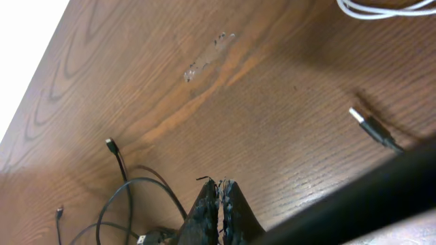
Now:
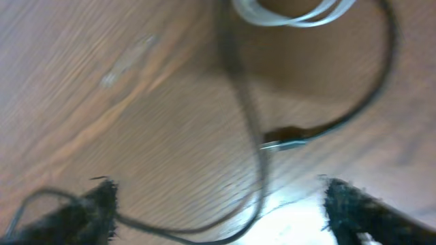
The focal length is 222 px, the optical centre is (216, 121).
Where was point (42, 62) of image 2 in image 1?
[135, 59]
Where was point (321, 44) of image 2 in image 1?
out of view
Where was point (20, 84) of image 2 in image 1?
[117, 78]
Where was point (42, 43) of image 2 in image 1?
[136, 42]
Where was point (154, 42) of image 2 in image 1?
[234, 39]
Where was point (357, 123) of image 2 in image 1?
out of view
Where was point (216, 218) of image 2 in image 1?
[287, 213]
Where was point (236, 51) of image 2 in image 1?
[321, 47]
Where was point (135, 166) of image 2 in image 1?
[210, 155]
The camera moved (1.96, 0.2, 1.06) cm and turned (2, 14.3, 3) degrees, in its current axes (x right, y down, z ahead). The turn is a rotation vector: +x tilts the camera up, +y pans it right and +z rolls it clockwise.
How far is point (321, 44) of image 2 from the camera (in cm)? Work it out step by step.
Match in image 1: out of view, so can't triangulate
Depth by eye ≈ 17.6 cm
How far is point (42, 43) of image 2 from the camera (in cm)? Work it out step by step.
Match in image 1: (136, 42)
Lens distortion: small
With the camera's turn undone = (136, 42) rotated by (-2, -14.3, -3) degrees = (63, 47)
Disparity in x = 63 - 42 = 21 px
Pixels from centre = 63 - 216 = -153 px
Depth = (focal length * move right - pixels from centre * move ahead) / disparity = (222 * 1.96 - (-153) * 1.06) / 21 = (435.12 - (-162.18)) / 21 = 597.3 / 21 = 28.4 cm
